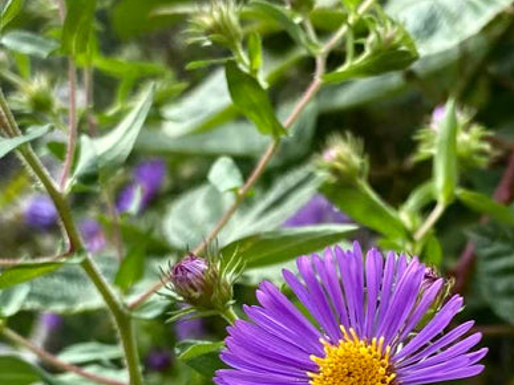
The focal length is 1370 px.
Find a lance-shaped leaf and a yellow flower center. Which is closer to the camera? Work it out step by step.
Lance-shaped leaf: pixel (253, 100), depth ≈ 21.5 cm
Yellow flower center: pixel (353, 375), depth ≈ 19.0 cm
Depths: 19.0 < 21.5
Closer to the camera: yellow flower center
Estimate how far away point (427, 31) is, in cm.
26.1
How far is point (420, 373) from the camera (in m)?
0.187
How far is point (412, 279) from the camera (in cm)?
18.2
